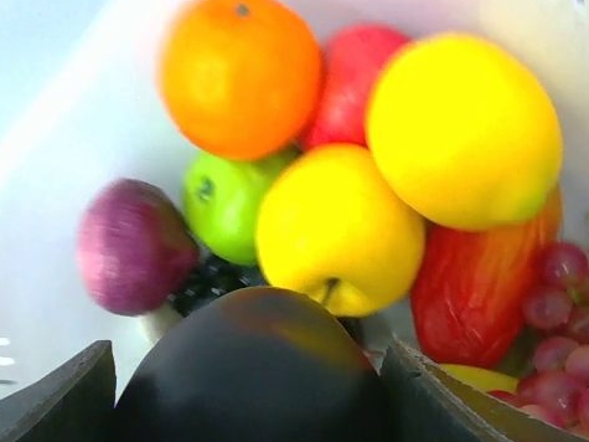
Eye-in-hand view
<question>To bring the purple onion to the green apple, is the motion to the right or to the left in the image?</question>
<answer>right</answer>
<question>Based on the image, is the purple onion less than 4 cm across?</question>
<answer>no</answer>
